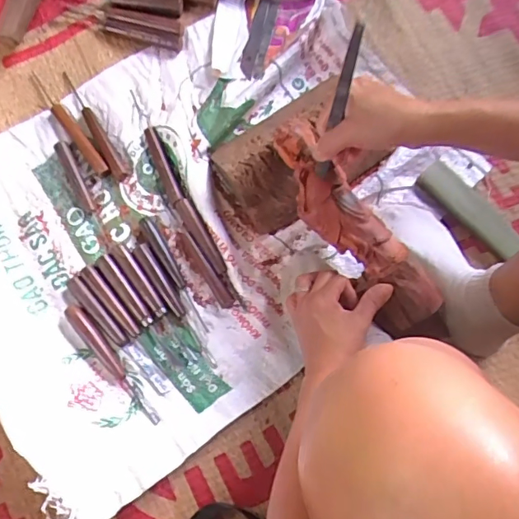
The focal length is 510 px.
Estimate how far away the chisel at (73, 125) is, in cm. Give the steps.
Endpoints: (33, 72), (104, 174)
Physical size: about 16.6 cm
Size in pixels = sqrt((104 - 33)^2 + (174 - 72)^2) = 124 px
Distance from the camera = focal length * physical size / size in pixels = 510 * 16.6 / 124 = 68.3 cm
